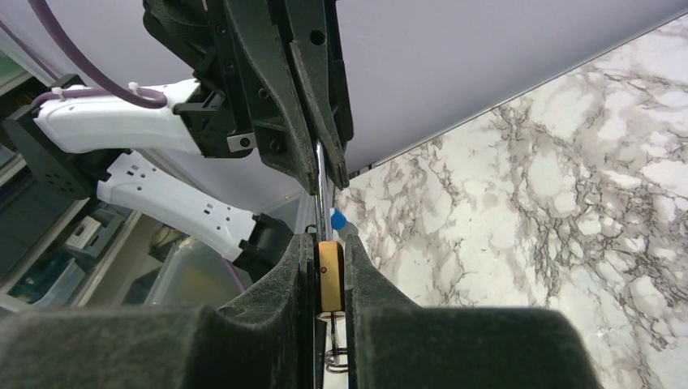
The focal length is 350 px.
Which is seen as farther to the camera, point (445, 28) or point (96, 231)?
point (96, 231)

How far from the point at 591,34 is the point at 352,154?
0.470 meters

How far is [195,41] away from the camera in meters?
0.263

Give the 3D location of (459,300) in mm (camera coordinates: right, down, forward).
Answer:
(136, 124, 420)

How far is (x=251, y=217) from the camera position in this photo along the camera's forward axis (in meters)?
0.506

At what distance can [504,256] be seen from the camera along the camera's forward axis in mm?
423

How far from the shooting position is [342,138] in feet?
0.713

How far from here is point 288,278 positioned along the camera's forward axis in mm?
94

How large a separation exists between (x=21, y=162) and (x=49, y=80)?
1.636 meters

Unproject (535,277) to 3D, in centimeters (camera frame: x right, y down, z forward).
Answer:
(20.9, 9.0, 38.6)

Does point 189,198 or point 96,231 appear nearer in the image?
point 189,198

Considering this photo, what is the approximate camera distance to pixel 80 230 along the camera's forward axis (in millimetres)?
1951

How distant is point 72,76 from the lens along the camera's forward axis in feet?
1.322

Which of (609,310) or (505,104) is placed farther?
(505,104)

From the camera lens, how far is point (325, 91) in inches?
6.54

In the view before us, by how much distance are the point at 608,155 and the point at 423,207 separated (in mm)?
247

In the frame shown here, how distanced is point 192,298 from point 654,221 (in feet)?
2.644

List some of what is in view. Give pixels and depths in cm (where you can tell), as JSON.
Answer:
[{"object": "shackle", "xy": [333, 361]}, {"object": "key", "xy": [322, 185], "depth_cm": 14.9}, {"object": "small brass padlock", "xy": [328, 279]}]
